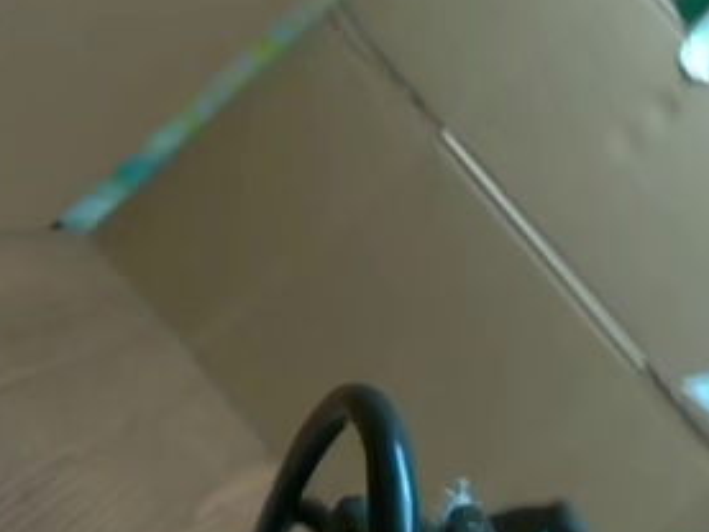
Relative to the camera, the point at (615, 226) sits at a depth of 98.9 centimeters.
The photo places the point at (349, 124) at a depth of 105.0 centimeters.
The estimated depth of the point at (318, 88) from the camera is 105.5 centimeters.
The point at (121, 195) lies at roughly 111.8 centimeters from the camera.
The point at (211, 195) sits 109.8 centimeters from the camera.
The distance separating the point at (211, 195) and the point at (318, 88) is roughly 19.8 centimeters.
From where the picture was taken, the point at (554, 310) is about 101.3 centimeters away.
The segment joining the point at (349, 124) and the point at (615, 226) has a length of 35.4 centimeters.
